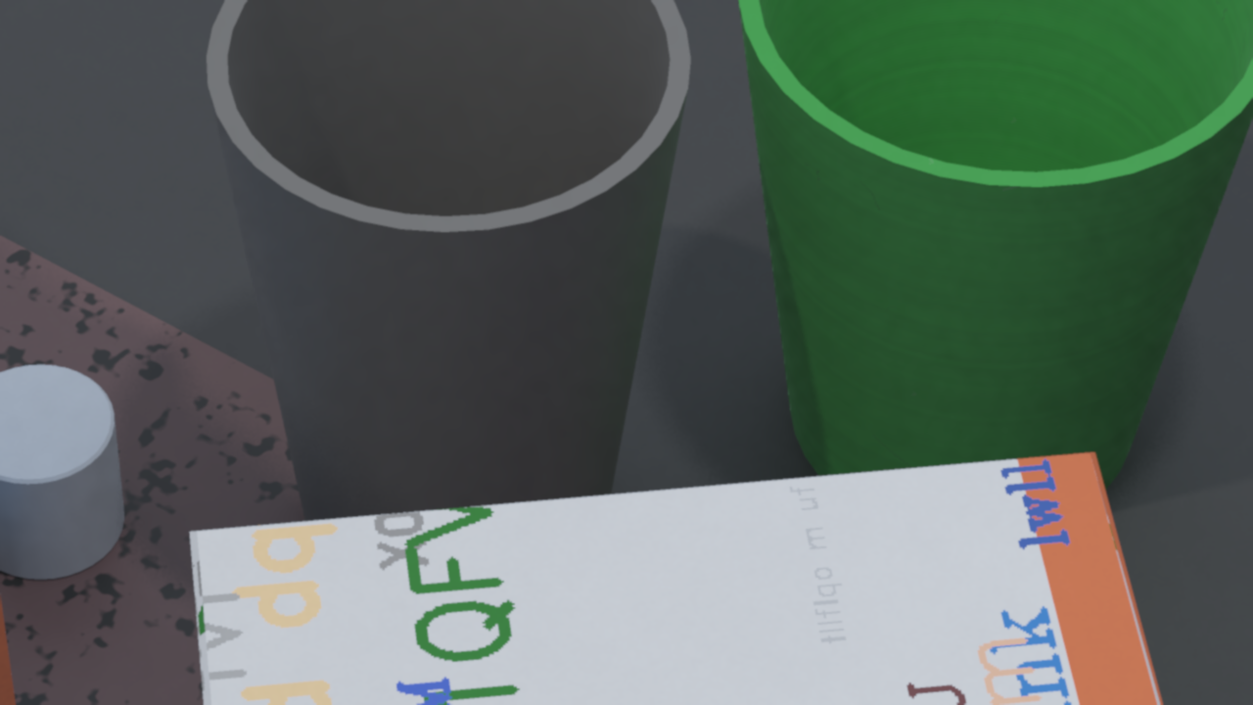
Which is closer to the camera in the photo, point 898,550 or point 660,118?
point 898,550

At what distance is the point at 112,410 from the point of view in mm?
677

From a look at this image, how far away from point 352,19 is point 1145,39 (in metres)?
0.13

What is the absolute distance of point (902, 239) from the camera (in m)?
0.64

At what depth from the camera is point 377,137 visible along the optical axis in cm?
67.0

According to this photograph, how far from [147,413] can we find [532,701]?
10.59 inches

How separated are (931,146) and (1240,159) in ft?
0.24

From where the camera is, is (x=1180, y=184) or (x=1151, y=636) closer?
(x=1180, y=184)

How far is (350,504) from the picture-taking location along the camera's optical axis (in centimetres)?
66.3

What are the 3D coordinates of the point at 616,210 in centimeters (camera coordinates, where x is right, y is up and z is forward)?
(-0.1, 2.0, 61.3)

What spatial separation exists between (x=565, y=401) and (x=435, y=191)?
54 mm

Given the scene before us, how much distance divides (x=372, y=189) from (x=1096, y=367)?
0.380 feet

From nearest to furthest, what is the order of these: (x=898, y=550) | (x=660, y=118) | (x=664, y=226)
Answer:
(x=898, y=550) → (x=660, y=118) → (x=664, y=226)

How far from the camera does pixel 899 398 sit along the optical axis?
66.8cm

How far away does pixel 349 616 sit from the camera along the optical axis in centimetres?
45.7

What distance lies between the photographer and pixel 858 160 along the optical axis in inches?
24.64

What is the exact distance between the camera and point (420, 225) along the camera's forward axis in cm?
60.1

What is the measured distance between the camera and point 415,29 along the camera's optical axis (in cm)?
65.9

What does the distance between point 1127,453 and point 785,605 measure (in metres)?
0.26

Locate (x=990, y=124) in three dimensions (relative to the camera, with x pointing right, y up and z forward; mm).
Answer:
(59, 37, 708)

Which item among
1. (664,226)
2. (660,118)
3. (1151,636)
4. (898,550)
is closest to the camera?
(898,550)

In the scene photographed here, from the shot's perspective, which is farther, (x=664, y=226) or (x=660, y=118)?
(x=664, y=226)

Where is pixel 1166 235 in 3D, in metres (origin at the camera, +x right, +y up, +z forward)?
(0.080, 0.017, 0.641)
